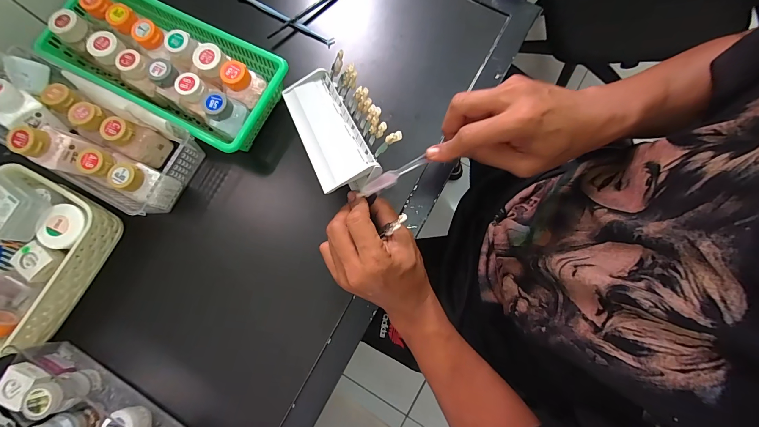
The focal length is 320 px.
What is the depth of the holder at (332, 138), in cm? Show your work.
Opposite edges: (297, 81), (358, 189)
Actual size ≈ 14.0 cm
Size in the image = sqrt((358 - 297)^2 + (189 - 81)^2) = 124 px
Depth = focal length * actual size / size in the image = 320 * 14.0 / 124 = 36.1 cm
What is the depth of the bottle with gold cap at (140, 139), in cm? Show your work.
Opposite edges: (100, 123), (168, 157)
Actual size ≈ 9.1 cm
Size in the image = sqrt((168 - 100)^2 + (157 - 123)^2) = 76 px
Depth = focal length * actual size / size in the image = 320 * 9.1 / 76 = 38.3 cm
